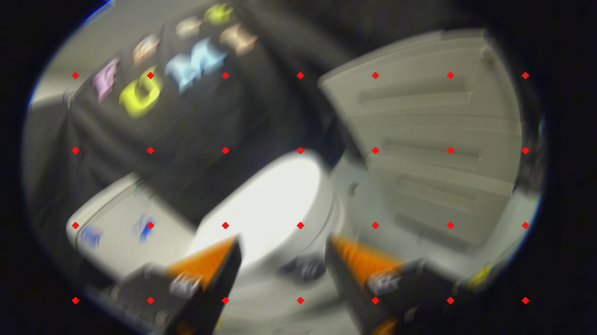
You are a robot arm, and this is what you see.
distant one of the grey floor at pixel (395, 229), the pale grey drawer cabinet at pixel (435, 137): the grey floor
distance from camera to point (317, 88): 104.9 centimetres
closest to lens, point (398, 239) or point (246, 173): point (398, 239)
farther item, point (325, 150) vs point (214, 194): point (325, 150)
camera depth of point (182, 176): 90.8 centimetres
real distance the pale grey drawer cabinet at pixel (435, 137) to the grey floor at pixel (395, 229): 43.8 centimetres
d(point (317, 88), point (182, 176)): 104.9 centimetres
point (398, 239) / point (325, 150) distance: 80.1 centimetres
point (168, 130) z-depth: 86.4 centimetres
